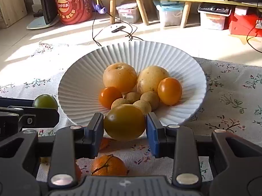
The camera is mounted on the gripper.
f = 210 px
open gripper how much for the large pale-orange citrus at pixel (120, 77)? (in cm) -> About 5.0 centimeters.
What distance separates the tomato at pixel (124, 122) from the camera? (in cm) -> Approximately 13.2 centimeters.
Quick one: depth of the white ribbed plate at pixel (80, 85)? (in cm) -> The camera is 31.7 centimeters from the white ribbed plate at pixel (80, 85).
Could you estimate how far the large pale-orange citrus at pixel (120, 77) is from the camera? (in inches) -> Somewhere near 11.6 inches.
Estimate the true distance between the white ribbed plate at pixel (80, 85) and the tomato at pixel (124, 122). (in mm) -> About 196 millimeters.
